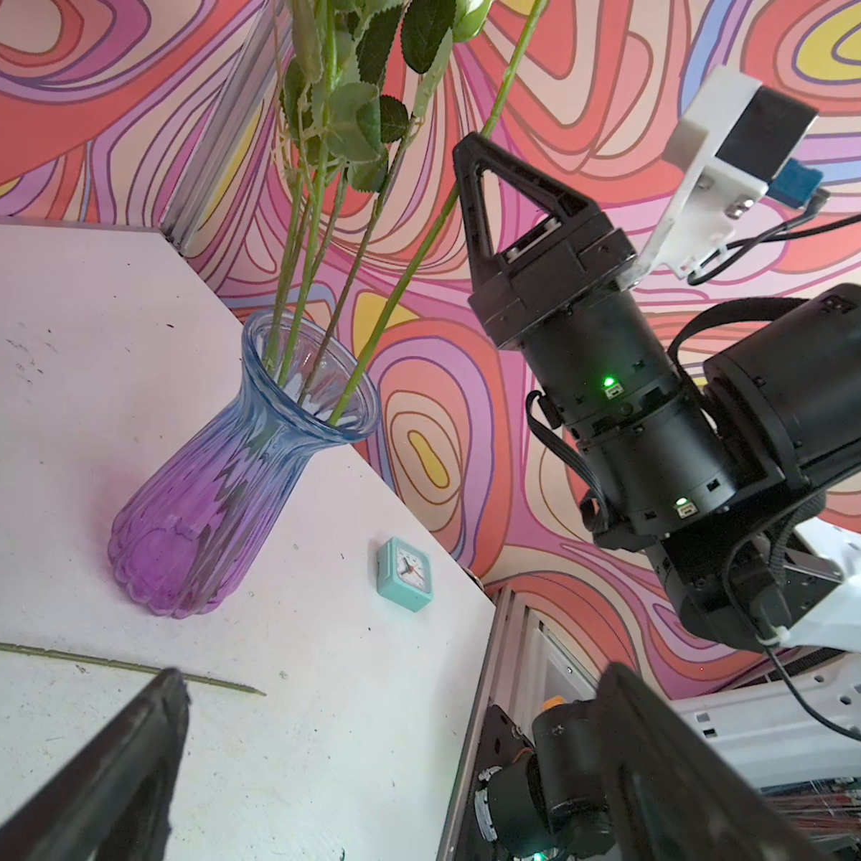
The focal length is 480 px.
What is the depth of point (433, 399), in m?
0.694
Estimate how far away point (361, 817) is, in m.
0.372
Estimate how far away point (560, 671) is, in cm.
67.6
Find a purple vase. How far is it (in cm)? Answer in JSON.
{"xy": [189, 530], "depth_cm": 32.7}
